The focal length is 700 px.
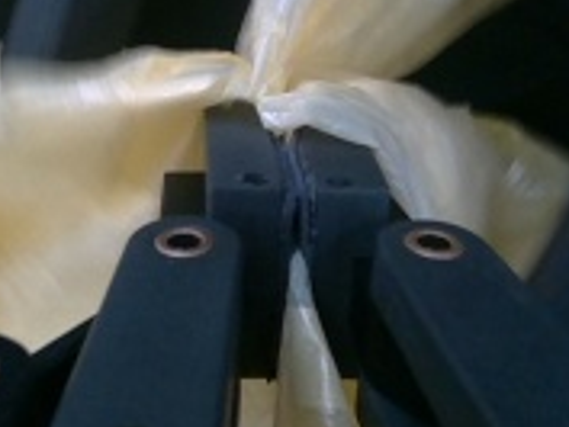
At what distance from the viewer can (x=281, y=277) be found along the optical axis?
0.305 ft

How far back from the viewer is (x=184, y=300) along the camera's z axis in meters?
0.07

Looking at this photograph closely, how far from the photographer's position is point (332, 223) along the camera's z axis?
0.09m

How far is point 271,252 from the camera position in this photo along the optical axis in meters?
0.09

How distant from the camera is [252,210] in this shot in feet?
0.30

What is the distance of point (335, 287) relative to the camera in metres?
0.09

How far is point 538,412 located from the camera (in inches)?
2.28
